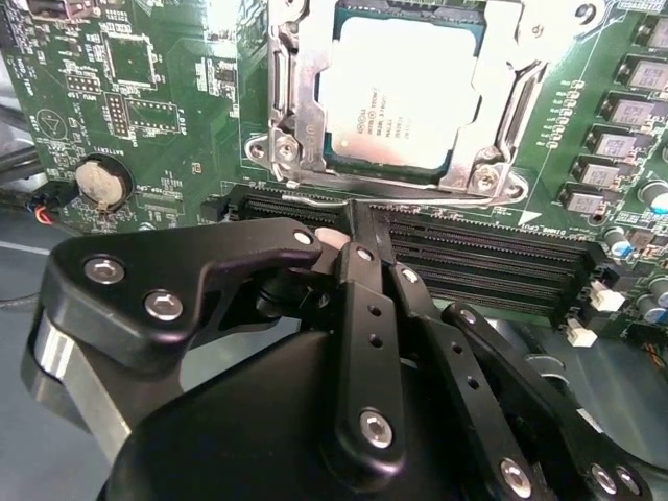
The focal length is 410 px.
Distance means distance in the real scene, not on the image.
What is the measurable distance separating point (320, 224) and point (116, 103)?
0.294 ft

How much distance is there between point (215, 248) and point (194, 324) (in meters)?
0.023

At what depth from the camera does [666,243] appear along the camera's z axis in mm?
151

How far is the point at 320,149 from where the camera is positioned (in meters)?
0.144

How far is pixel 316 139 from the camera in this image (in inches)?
5.58

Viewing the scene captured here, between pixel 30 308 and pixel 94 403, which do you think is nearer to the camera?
pixel 94 403

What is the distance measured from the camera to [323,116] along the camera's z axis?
136 millimetres

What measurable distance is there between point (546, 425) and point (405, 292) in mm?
46

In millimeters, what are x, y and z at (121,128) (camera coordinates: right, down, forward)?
(-82, -47, 160)

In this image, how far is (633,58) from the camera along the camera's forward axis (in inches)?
4.59

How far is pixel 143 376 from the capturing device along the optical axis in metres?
0.068

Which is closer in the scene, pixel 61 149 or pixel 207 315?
pixel 207 315

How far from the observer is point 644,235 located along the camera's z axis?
0.490 feet

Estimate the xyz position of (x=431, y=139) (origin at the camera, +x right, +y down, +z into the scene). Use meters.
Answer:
(0.032, -0.036, 0.135)

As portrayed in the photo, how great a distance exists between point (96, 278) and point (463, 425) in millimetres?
68

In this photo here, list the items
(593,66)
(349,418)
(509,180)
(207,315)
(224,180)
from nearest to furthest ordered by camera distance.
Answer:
(349,418)
(207,315)
(593,66)
(509,180)
(224,180)

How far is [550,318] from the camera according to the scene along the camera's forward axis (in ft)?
0.572

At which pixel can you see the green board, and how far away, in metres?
[146, 115], 0.155 metres
